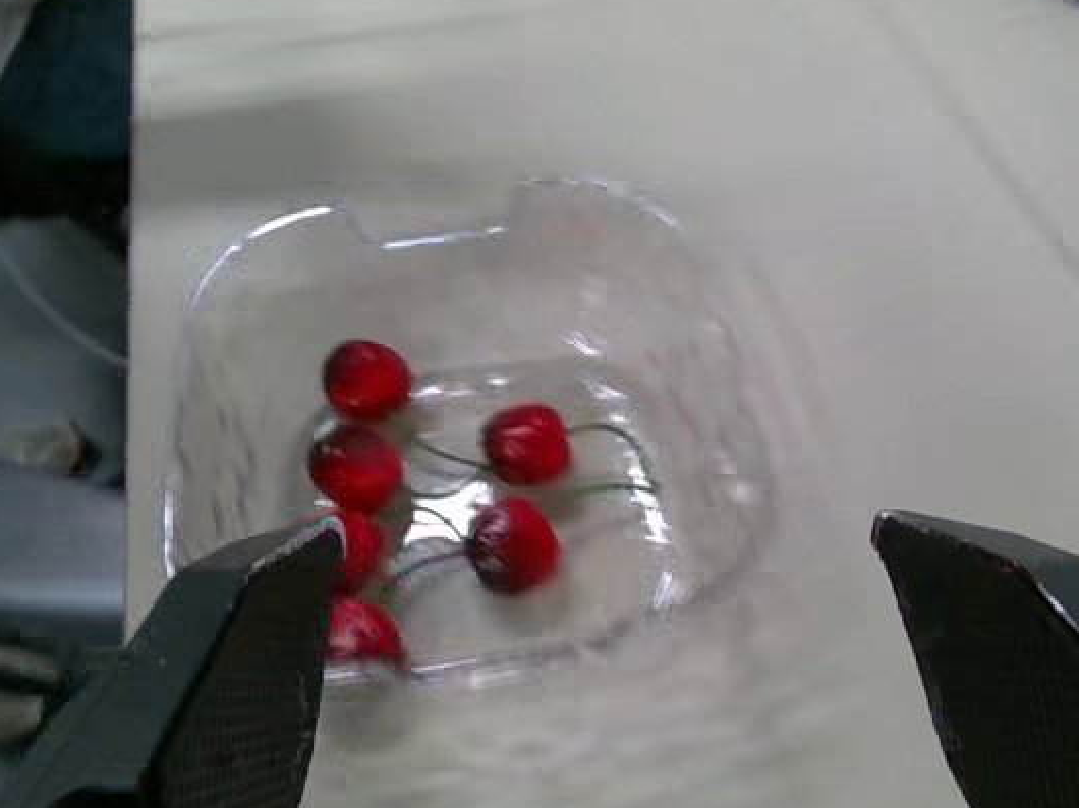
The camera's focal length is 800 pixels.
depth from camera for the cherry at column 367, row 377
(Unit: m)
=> Its depth is about 0.29 meters.
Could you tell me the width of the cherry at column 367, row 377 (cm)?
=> Approximately 3 centimeters.
